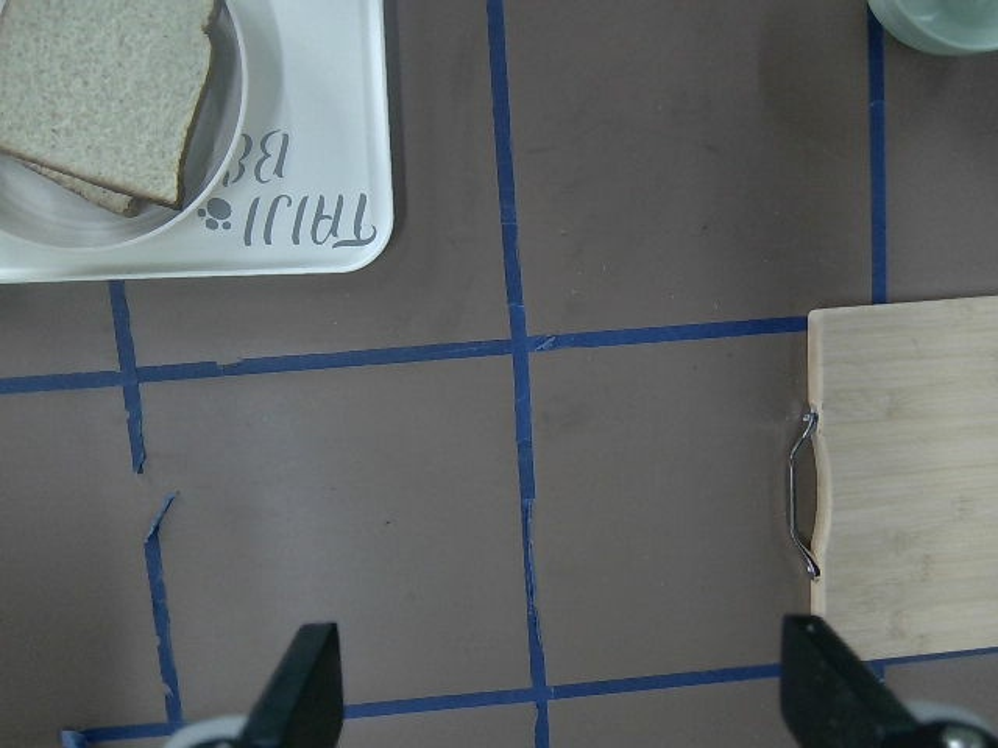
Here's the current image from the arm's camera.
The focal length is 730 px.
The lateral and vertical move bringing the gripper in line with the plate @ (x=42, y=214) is 289 millimeters to the left and 123 millimeters up.
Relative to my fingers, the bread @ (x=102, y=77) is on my left.
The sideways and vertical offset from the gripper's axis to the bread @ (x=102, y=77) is 227 millimeters to the left and 191 millimeters up.
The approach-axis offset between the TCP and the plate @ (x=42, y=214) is 288 millimeters.
